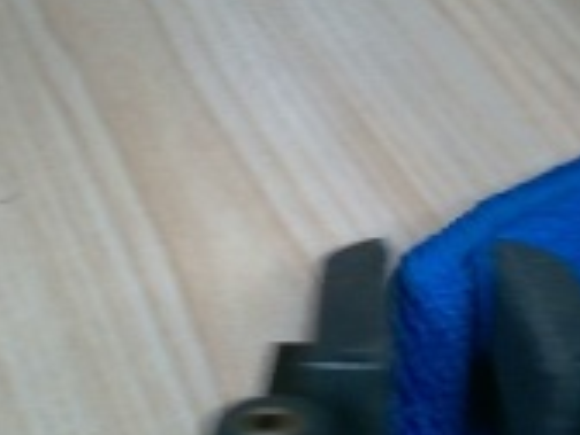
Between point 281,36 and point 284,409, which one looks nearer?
point 284,409

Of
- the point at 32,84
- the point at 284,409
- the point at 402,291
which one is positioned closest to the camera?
the point at 284,409

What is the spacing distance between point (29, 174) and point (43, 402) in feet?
0.13

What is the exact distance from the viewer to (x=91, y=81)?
0.14m

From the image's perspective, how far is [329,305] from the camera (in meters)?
0.09

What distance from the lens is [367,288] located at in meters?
0.09

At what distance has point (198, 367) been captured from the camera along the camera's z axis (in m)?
0.11

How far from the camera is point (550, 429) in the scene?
0.227 ft

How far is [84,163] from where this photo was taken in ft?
0.44

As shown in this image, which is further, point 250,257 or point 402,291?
point 250,257

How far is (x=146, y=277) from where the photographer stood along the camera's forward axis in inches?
4.81

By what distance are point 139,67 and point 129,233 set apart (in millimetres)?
35

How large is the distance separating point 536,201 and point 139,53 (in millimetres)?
80

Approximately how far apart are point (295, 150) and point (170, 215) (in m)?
0.02

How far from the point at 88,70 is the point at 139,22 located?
1.4 centimetres

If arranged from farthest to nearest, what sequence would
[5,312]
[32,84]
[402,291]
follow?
[32,84], [5,312], [402,291]

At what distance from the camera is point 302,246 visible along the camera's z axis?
122 mm

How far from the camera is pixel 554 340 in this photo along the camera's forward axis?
74mm

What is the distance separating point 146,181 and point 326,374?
0.07 metres

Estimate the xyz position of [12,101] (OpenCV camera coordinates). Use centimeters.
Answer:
(-4.9, -2.1, 14.2)

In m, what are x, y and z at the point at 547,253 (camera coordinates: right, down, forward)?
(0.033, 0.005, 0.092)

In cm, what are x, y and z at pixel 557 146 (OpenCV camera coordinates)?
(4.7, -1.2, 12.8)

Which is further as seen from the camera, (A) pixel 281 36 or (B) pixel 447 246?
(A) pixel 281 36
